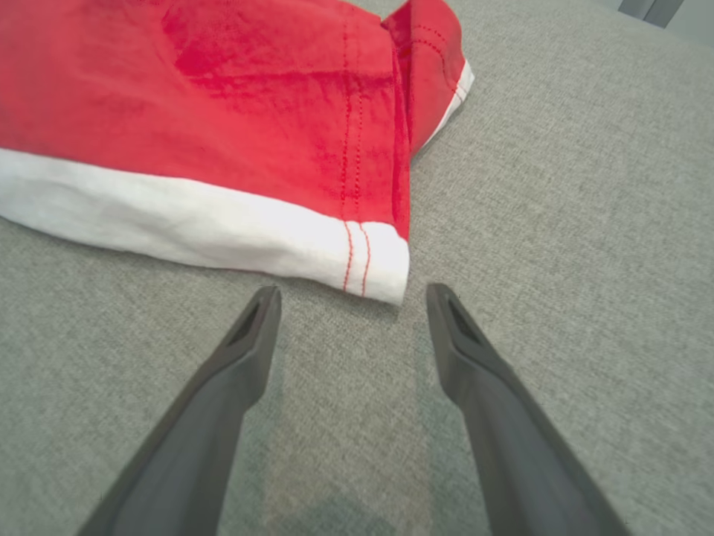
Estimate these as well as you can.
Operator: Which is the more distant of the point at x=91, y=258 and the point at x=255, y=513?
Robot: the point at x=91, y=258
Operator: What's the length of the vector from the point at x=164, y=361 to the point at x=91, y=258? Roughly is fine.
Robot: roughly 5 centimeters
Operator: camera distance: the point at x=164, y=361 less than the point at x=643, y=225?
Robot: yes
Operator: Give me the depth of the point at x=168, y=266. Roughly is fine.
Robot: roughly 12 centimeters
